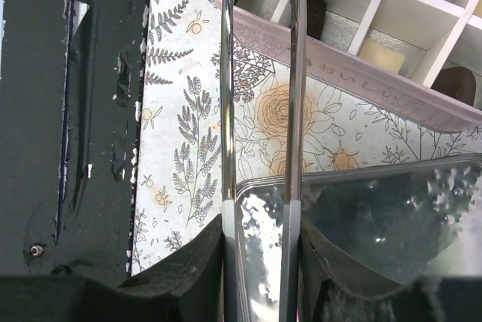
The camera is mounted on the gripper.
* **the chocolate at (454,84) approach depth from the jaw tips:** 8.3 cm
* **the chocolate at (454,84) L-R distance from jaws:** right by 11.2 cm
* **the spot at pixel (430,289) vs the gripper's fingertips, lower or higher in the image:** lower
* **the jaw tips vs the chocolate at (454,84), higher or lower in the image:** lower
